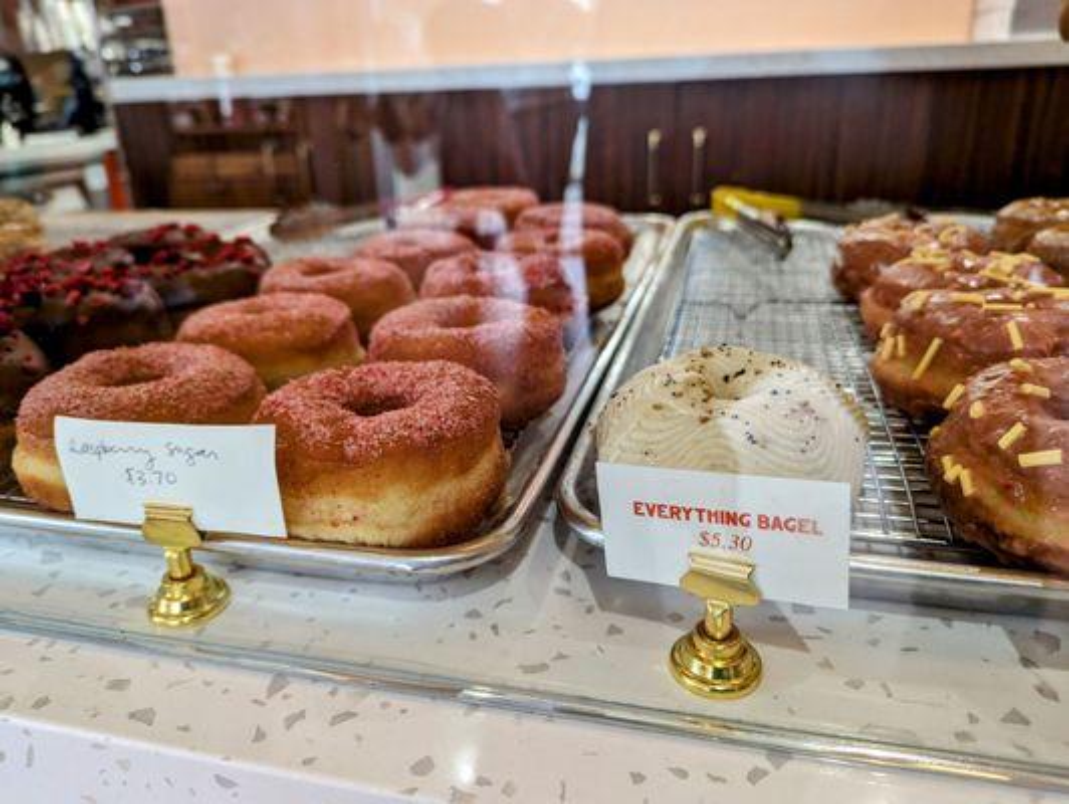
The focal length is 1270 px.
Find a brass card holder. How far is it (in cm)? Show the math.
Position in the image: (718, 632)
Edges: (716, 696), (718, 557)
Size in pixels = sqrt((718 - 716)**2 + (696 - 557)**2) = 139 px
Real size ~ 4.7 cm
Distance from the camera = focal length * real size / size in pixels = 1270 * 4.7 / 139 = 42.9 cm
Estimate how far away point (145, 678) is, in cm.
45.6
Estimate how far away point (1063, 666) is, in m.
0.436
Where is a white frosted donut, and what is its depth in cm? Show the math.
Position in the image: (736, 419)
Edges: (605, 409), (867, 429)
Size in pixels = sqrt((867 - 605)**2 + (429 - 409)**2) = 263 px
Real size ~ 10.0 cm
Distance from the camera = focal length * real size / size in pixels = 1270 * 10.0 / 263 = 48.3 cm
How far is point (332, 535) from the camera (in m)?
0.495
